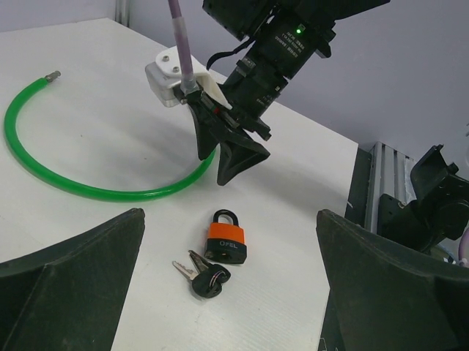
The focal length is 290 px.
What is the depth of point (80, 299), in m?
0.088
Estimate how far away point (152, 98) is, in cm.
51.4
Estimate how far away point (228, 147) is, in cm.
30.5
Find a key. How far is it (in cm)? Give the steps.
Location: (222, 274)
Endpoints: (192, 260), (228, 279)
Apparent span = √((228 − 192)² + (279 − 260)²) = 41 px
Real span ≈ 4.4 cm
Depth = focal length × real span / apparent span = 290 × 4.4 / 41 = 31.1 cm
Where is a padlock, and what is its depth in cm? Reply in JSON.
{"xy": [225, 246], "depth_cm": 30.7}
